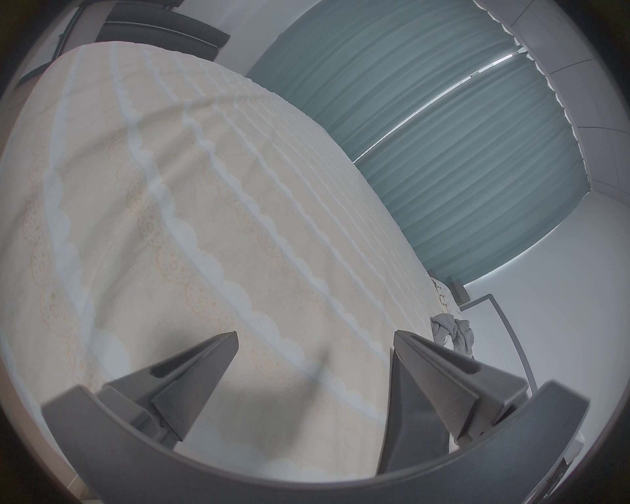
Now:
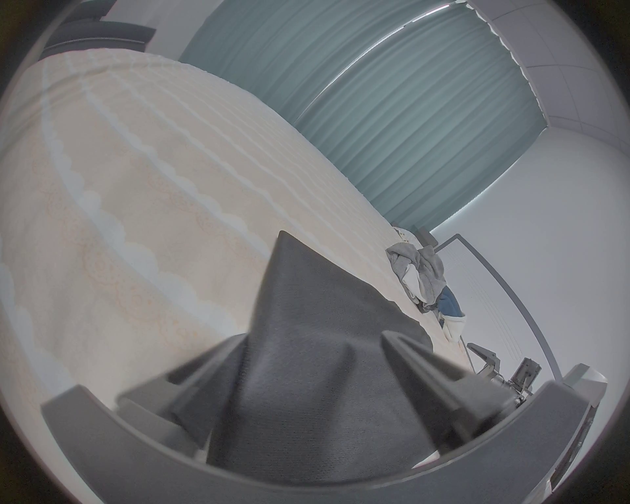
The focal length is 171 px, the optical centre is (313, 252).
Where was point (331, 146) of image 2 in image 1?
[386, 189]
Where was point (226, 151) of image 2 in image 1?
[352, 256]
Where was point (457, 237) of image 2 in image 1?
[488, 297]
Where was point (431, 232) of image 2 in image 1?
[465, 287]
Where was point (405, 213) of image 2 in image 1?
[444, 264]
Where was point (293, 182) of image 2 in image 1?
[385, 274]
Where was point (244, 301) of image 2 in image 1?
[387, 402]
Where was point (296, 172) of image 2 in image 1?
[382, 256]
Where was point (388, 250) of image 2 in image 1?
[432, 319]
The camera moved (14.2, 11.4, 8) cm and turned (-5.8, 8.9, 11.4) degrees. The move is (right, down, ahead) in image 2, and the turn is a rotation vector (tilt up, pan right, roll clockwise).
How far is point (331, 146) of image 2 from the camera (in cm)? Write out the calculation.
Match in image 1: (386, 189)
Lens distortion: too large to triangulate
Depth by eye: about 133.5 cm
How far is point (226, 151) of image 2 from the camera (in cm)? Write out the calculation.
Match in image 1: (352, 256)
Lens distortion: too large to triangulate
Depth by eye: about 20.5 cm
